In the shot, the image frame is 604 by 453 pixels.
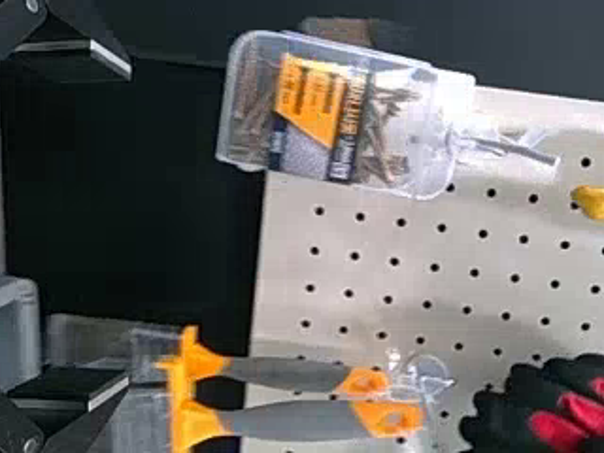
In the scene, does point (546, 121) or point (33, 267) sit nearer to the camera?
point (546, 121)

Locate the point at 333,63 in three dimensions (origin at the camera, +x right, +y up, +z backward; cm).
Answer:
(1.4, 7.3, -18.2)

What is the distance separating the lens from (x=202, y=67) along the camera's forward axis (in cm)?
30.3

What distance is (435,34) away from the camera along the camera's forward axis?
28.1cm

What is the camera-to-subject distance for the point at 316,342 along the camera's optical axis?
0.311 meters

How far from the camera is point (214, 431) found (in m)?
0.238

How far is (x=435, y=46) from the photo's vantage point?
0.926 feet

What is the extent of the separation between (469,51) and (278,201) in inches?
6.74

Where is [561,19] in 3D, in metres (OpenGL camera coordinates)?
(0.179, 0.143, -0.269)

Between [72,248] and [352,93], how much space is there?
28.9cm

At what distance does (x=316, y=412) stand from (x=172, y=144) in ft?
0.735

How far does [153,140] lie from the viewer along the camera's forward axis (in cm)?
32.8

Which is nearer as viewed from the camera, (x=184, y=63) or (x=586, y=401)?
(x=586, y=401)

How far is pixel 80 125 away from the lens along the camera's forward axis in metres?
0.335

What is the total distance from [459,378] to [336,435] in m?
0.124

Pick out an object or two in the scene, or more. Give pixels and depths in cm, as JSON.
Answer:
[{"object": "paintbrush", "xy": [287, 419], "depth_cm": 23.3}]

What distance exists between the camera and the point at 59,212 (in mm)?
353

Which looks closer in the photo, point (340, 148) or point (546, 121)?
point (340, 148)
